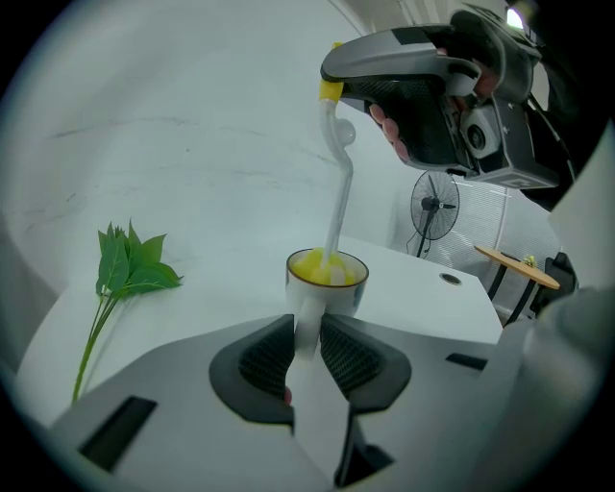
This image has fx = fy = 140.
Estimate depth: pixel <378, 227>. In centimeters, please. Format: JSON
=> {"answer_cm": 120.7}
In three-dimensional space, how far apart are pixel <413, 302> and pixel <238, 282>, in centimeters? Format: JSON
=> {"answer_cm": 33.5}
If you measured straight from pixel <194, 275> to pixel <378, 227> with a ruler, what would you get, in centimeters? Format: JSON
=> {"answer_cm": 129.9}
Need to know the nearer one: pixel <190, 321> or pixel <405, 288>. Format: JSON
=> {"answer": "pixel <190, 321>"}
camera to pixel <238, 282> distance pls
In centimeters, please. Format: JSON
=> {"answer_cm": 26.0}
what is distance of pixel <247, 193> to the camera
In centimeters, please. Format: JSON
=> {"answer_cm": 36.3}
